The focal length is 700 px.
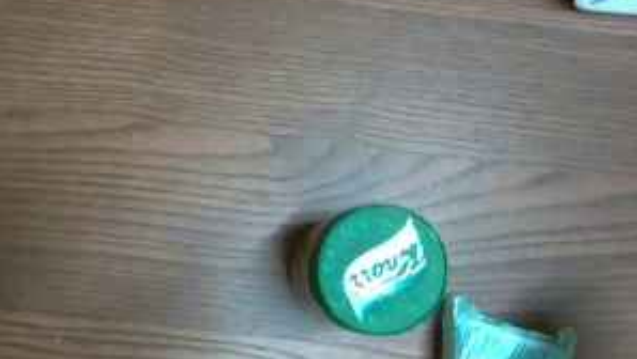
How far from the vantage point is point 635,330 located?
0.461m

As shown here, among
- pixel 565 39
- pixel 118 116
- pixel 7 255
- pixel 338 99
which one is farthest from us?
pixel 565 39

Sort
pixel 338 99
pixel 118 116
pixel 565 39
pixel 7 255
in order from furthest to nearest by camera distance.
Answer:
pixel 565 39
pixel 338 99
pixel 118 116
pixel 7 255

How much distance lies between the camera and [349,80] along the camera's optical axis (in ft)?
1.470

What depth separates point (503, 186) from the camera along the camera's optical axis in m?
0.457

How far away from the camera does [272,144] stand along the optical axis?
43.3 centimetres

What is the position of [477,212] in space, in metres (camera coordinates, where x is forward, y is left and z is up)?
(0.452, -0.096, -0.022)

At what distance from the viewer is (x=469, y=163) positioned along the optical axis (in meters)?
0.455

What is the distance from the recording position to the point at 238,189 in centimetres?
42.5

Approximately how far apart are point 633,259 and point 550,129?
3.81 inches

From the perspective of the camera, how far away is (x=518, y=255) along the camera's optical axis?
45.3 cm

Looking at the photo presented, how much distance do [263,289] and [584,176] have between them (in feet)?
0.702

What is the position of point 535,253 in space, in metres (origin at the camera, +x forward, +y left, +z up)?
(0.455, -0.132, -0.047)

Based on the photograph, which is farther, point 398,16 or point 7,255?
point 398,16

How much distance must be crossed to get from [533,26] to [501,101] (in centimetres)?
5.3

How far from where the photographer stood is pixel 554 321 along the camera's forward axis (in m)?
0.451

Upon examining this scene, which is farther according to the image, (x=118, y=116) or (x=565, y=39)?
(x=565, y=39)

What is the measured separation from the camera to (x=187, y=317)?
0.407 meters

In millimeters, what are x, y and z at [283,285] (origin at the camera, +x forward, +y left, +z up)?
(422, 22, -65)

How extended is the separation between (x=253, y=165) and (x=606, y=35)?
0.240m

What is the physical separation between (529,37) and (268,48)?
16.5 cm

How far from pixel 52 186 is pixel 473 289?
0.871ft

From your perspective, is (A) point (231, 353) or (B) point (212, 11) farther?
(B) point (212, 11)
